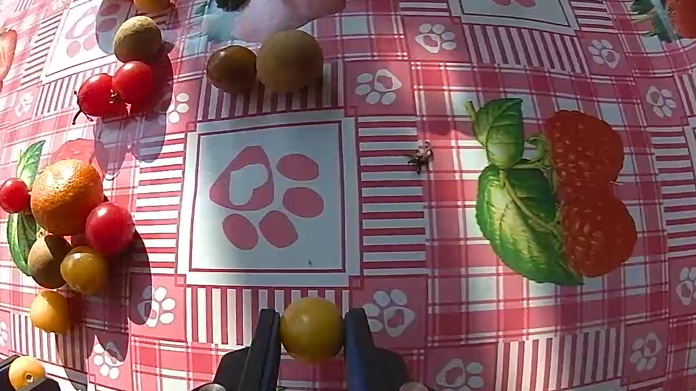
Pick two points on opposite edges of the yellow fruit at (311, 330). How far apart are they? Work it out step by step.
True span ≈ 2.0 cm
Edges: (311, 297), (311, 361)
Span in the image = 361 - 297 = 64 px
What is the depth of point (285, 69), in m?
0.14
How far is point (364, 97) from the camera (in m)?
0.15
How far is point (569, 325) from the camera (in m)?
0.13
